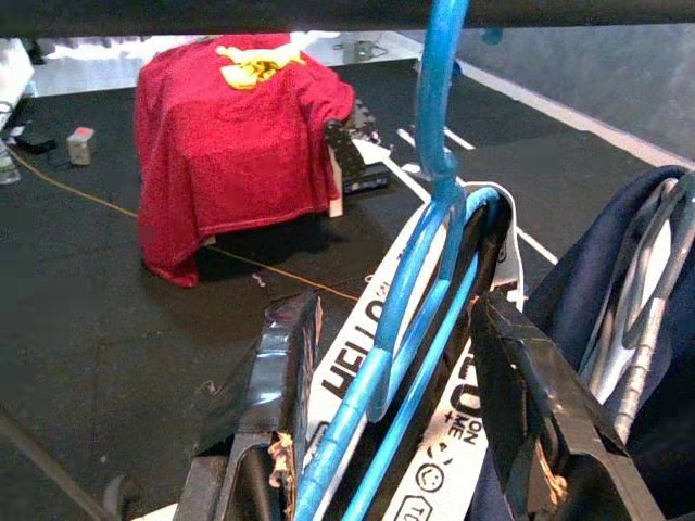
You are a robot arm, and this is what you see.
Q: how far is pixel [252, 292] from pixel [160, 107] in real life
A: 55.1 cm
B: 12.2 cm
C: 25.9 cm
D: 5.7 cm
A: A
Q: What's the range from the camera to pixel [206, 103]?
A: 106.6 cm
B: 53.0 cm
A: A
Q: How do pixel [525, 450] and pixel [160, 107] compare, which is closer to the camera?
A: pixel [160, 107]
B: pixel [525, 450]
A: B
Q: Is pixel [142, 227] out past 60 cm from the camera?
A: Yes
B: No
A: A
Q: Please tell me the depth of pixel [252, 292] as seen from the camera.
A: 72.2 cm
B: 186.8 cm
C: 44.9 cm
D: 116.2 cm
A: D
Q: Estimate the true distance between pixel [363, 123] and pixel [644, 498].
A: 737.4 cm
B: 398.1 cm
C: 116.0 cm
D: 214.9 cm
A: C
